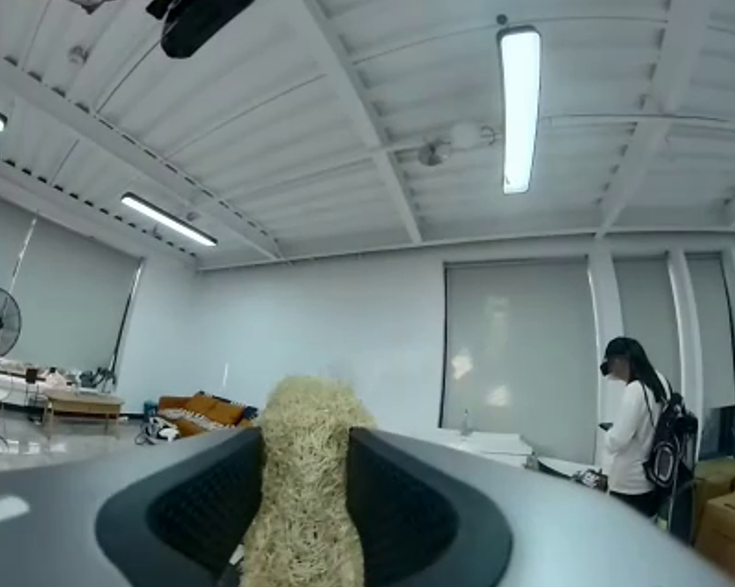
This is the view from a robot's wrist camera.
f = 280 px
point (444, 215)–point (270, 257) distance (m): 2.13
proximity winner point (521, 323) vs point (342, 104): point (342, 104)
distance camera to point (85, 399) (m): 1.98
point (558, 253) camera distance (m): 2.68
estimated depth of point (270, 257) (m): 3.40
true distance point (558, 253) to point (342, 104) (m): 2.52
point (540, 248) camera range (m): 2.75
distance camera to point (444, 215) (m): 2.74
